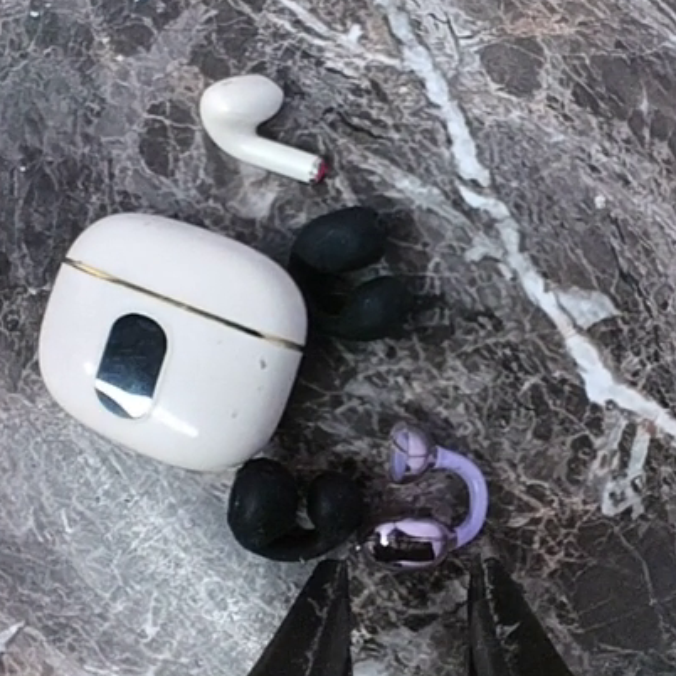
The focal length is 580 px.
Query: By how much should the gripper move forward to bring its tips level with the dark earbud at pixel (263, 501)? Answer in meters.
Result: 0.011 m.
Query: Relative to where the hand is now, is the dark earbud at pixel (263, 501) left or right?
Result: Left.
